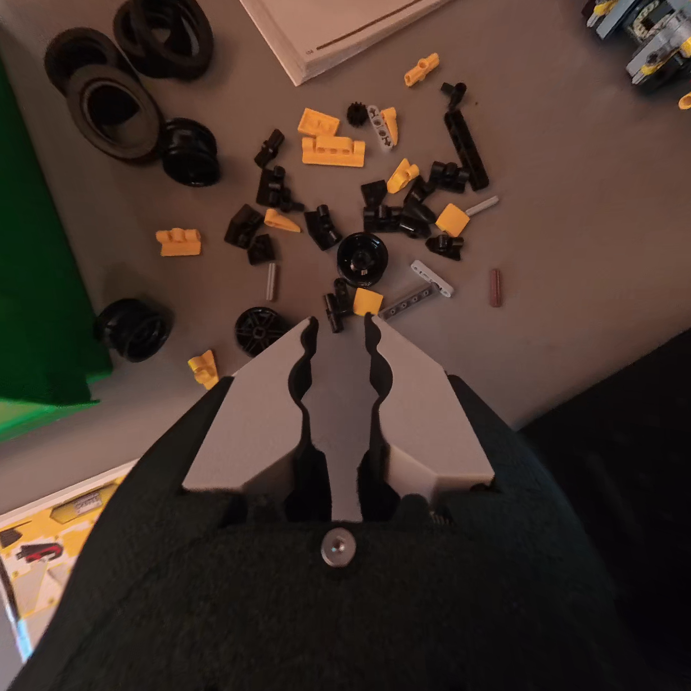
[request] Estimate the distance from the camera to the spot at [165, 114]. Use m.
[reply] 0.191
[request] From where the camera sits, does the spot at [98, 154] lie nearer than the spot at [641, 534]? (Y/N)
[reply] N
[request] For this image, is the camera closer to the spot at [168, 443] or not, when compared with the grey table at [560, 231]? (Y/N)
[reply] Y
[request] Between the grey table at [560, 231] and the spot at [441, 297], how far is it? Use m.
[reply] 0.091
